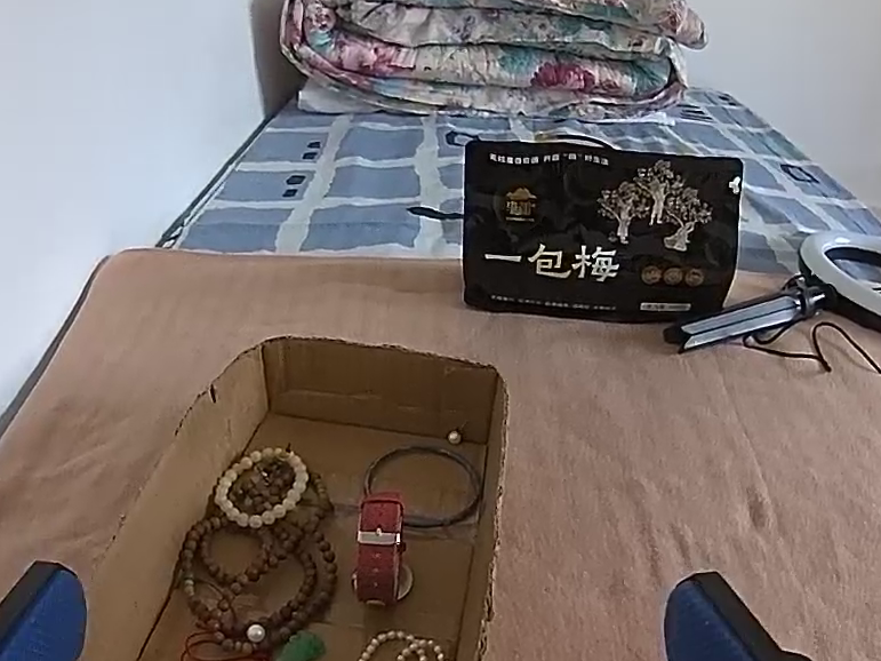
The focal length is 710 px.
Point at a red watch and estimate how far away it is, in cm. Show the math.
Pixel: (381, 550)
Edge pixels: (377, 604), (382, 493)
Size in the image = √((382 − 377)² + (604 − 493)²) = 111 px
True size ≈ 5.5 cm
Depth = focal length × true size ÷ size in the image = 710 × 5.5 ÷ 111 = 35.2 cm
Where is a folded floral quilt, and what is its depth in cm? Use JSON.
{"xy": [487, 22], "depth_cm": 108.9}
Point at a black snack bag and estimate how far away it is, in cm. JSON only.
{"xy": [601, 239], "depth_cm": 55.2}
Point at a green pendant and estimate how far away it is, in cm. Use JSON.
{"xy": [301, 653], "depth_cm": 32.6}
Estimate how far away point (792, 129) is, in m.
1.541
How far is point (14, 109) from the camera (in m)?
0.485
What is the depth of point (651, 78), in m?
1.116
